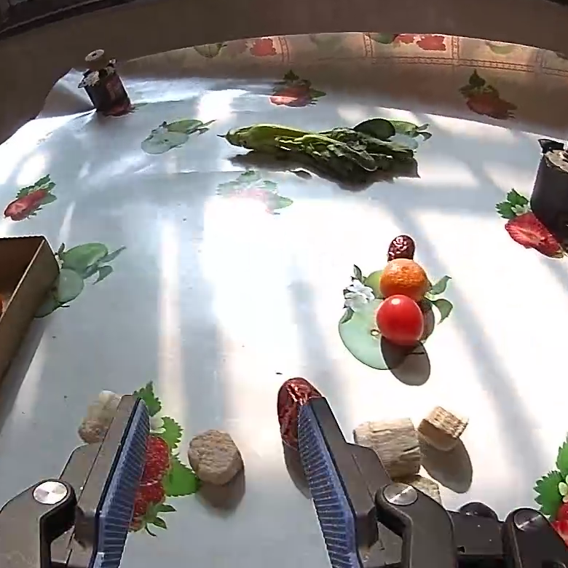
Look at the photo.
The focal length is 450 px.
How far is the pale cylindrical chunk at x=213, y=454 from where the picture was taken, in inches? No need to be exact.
9

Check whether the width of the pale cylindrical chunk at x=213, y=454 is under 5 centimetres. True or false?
true

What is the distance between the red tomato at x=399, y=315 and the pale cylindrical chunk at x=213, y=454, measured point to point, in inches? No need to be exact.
5

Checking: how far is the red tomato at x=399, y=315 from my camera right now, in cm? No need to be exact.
25

